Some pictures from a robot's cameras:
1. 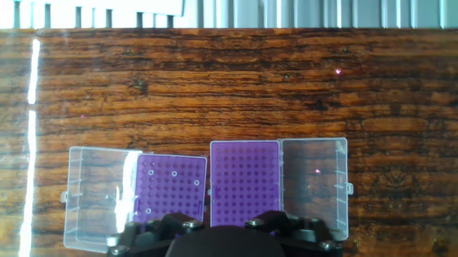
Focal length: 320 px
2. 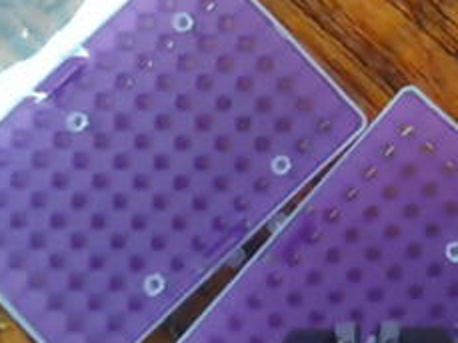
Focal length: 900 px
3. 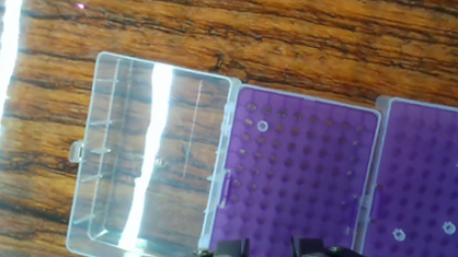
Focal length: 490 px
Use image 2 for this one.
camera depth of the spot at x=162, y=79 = 29.0 centimetres
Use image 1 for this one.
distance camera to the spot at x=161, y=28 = 42.7 centimetres
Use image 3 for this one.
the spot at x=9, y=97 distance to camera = 33.9 centimetres
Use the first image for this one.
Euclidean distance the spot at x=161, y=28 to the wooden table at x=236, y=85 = 12.4 centimetres
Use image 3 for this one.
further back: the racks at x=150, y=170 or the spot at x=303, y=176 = the racks at x=150, y=170
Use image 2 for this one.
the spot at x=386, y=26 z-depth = 32.2 centimetres
